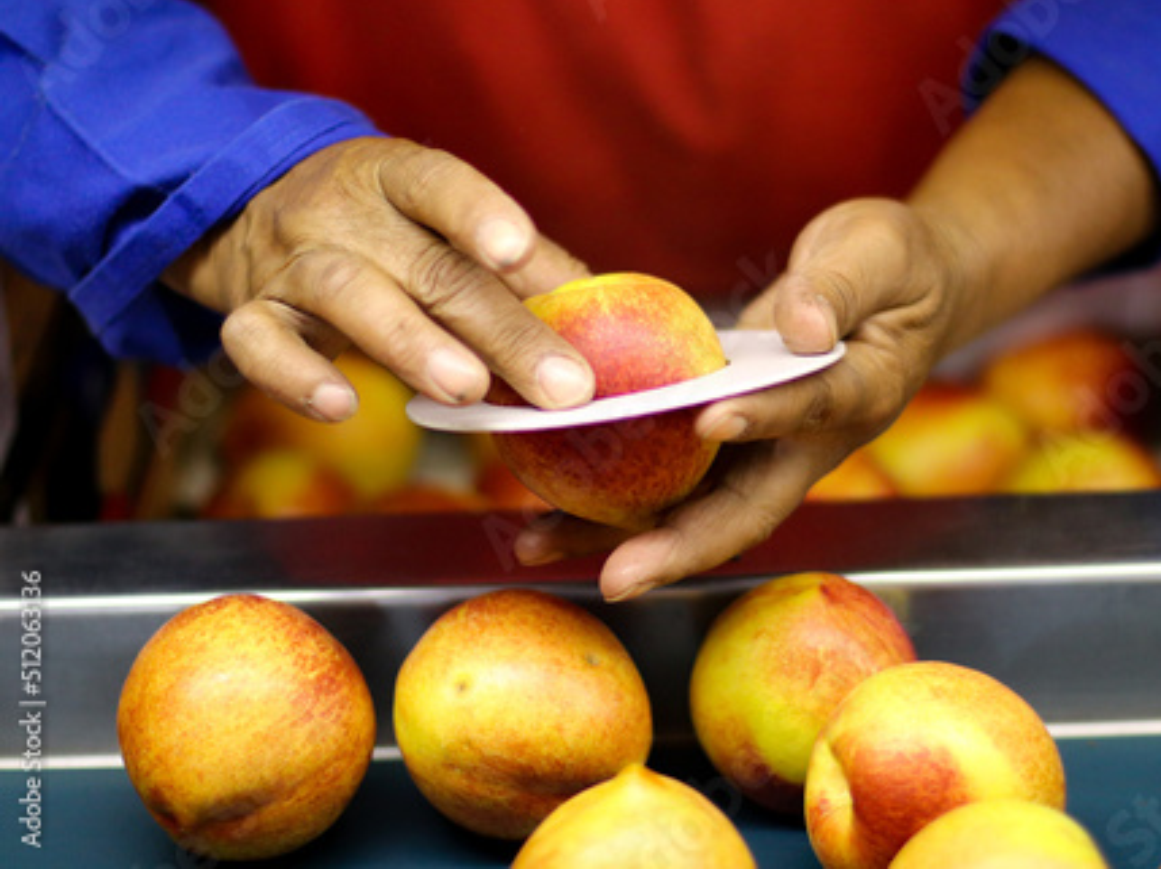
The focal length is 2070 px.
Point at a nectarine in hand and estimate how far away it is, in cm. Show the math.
Location: (621, 364)
Edges: (596, 521), (642, 277)
Size in pixels = sqrt((642 - 596)**2 + (521 - 277)**2) = 248 px
Actual size ~ 6.8 cm
Depth = focal length * actual size / size in pixels = 2070 * 6.8 / 248 = 56.8 cm
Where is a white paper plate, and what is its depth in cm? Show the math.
Location: (734, 380)
Edges: (410, 418), (843, 353)
Size in pixels = sqrt((843 - 410)**2 + (418 - 353)**2) = 438 px
Actual size ~ 11.6 cm
Depth = focal length * actual size / size in pixels = 2070 * 11.6 / 438 = 54.8 cm
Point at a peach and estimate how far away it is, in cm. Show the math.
Location: (518, 710)
Edges: (404, 759), (631, 661)
Size in pixels = sqrt((631 - 404)**2 + (759 - 661)**2) = 247 px
Actual size ~ 6.5 cm
Depth = focal length * actual size / size in pixels = 2070 * 6.5 / 247 = 54.5 cm
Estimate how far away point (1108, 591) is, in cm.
60.8
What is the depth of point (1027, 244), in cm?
75.7
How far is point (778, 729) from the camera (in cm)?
55.8
